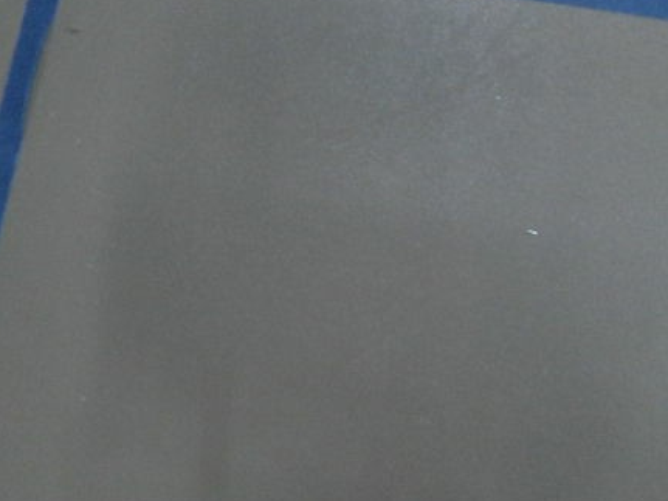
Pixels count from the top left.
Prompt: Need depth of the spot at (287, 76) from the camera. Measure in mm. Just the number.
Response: 224

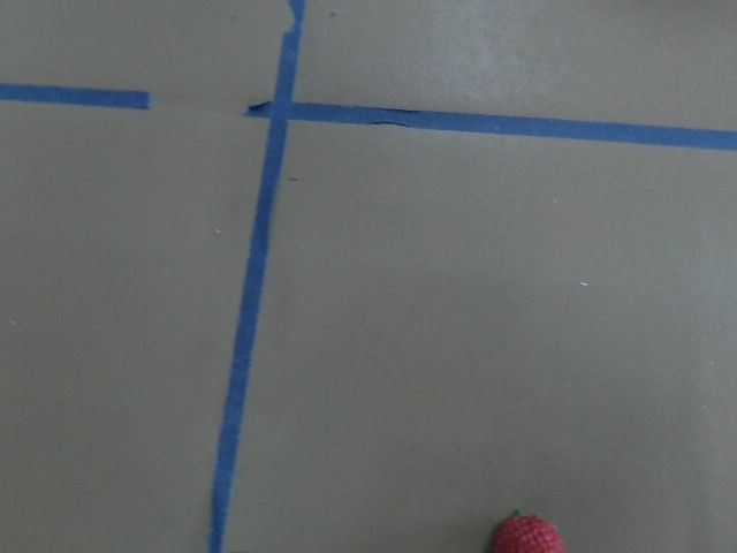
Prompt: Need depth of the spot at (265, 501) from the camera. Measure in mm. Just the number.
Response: 248

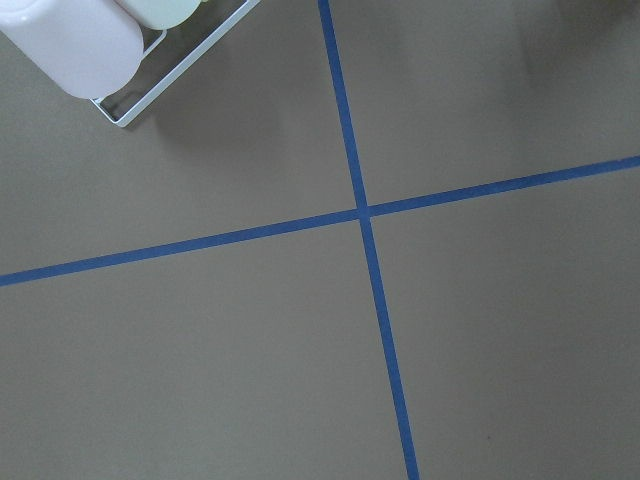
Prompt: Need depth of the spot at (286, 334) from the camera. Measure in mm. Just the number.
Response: 410

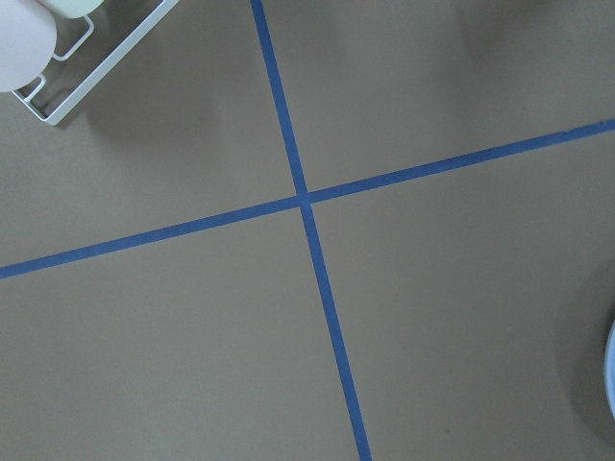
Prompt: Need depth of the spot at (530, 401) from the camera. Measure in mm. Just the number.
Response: 377

